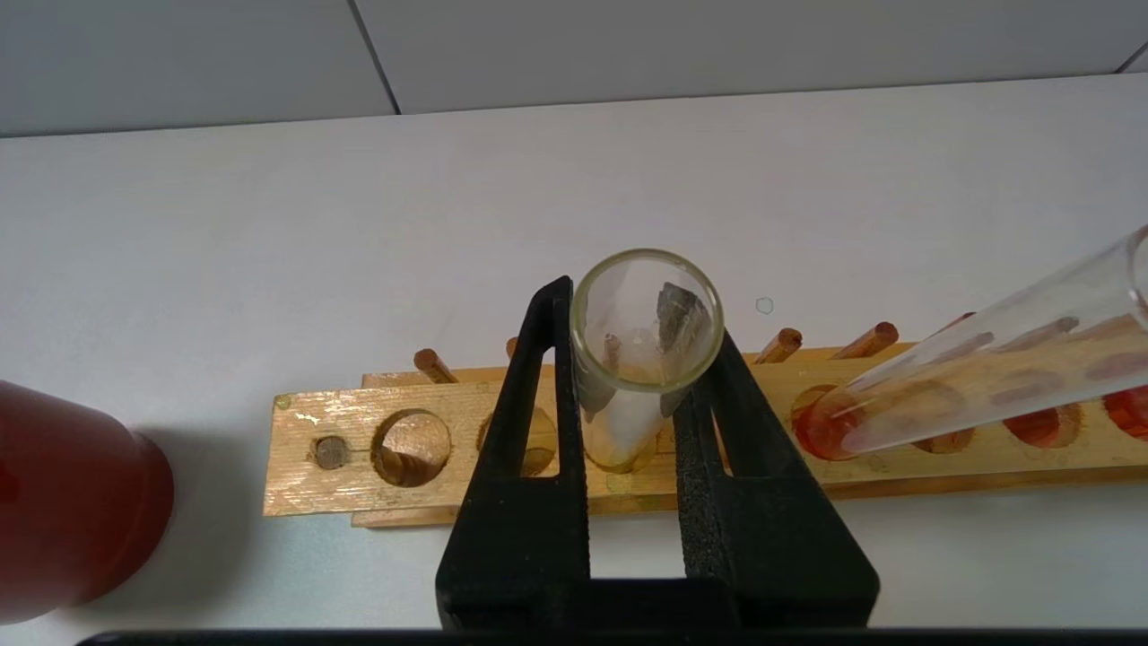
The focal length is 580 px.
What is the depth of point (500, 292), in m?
0.285
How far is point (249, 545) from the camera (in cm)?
24.2
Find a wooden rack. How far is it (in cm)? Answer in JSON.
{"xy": [295, 466], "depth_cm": 16.4}
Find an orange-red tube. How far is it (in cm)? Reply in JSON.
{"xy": [987, 369], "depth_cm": 9.5}
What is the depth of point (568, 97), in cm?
32.3
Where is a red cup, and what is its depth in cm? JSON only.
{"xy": [71, 511], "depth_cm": 19.2}
